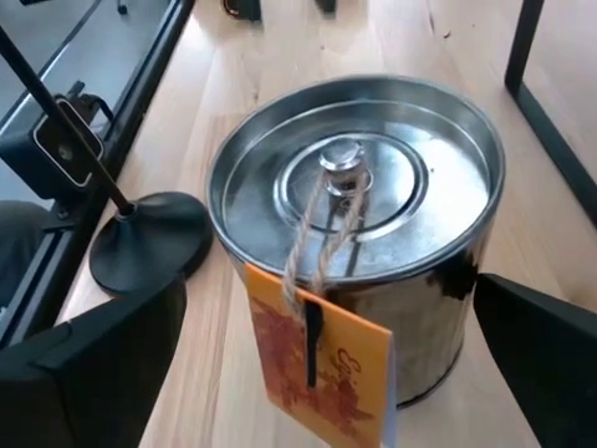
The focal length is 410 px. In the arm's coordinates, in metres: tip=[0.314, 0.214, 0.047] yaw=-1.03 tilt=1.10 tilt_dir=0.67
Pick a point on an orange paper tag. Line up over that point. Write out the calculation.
Orange paper tag: pixel (322, 366)
Going straight down, the gripper lands at: (335, 290)
Offset right in the image ≈ -0.002 m
Offset up in the image ≈ -0.025 m
Image right, in the arm's axes = (cos(yaw), sin(yaw)) = (cos(-1.03), sin(-1.03)) = (0.515, -0.857)
Image up, in the arm's axes = (-sin(yaw), cos(yaw)) = (0.857, 0.515)
Move = offset right · image right + offset up · image up = -0.002 · (0.515, -0.857) + (-0.025) · (0.857, 0.515) = (-0.022, -0.011) m
New position = tip + move = (0.314, 0.214) + (-0.022, -0.011) = (0.292, 0.203) m
Distance to move = √((-0.022)² + (-0.011)²) = 0.025 m
Lined up before moving (within 0.02 m)? 0.025 ≥ 0.02, so no
